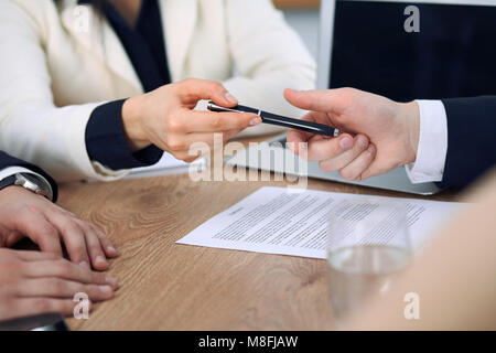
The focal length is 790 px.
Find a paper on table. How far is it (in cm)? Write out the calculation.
Location: (300, 223)
Edge pixels: (179, 241), (461, 205)
Size in pixels = √((461 − 179)² + (241 − 205)²) = 284 px
Physical size ≈ 28.1 cm
Depth = focal length × physical size ÷ size in pixels = 790 × 28.1 ÷ 284 = 78.2 cm
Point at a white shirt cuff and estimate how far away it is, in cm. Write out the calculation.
Location: (430, 143)
Edge pixels: (426, 182), (435, 100)
Size in pixels = √((435 − 426)² + (182 − 100)²) = 82 px
Physical size ≈ 8.6 cm
Depth = focal length × physical size ÷ size in pixels = 790 × 8.6 ÷ 82 = 82.9 cm
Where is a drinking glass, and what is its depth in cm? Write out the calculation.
Location: (365, 252)
Edge pixels: (338, 327), (383, 199)
Size in pixels = √((383 − 338)² + (327 − 199)²) = 136 px
Physical size ≈ 10.3 cm
Depth = focal length × physical size ÷ size in pixels = 790 × 10.3 ÷ 136 = 59.8 cm
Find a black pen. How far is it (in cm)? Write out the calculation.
Location: (278, 119)
Edge pixels: (208, 104), (334, 132)
Size in pixels = √((334 − 208)² + (132 − 104)²) = 129 px
Physical size ≈ 13.1 cm
Depth = focal length × physical size ÷ size in pixels = 790 × 13.1 ÷ 129 = 80.2 cm
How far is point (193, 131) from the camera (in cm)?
80.7
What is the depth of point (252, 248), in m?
0.725
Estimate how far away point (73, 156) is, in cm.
91.7
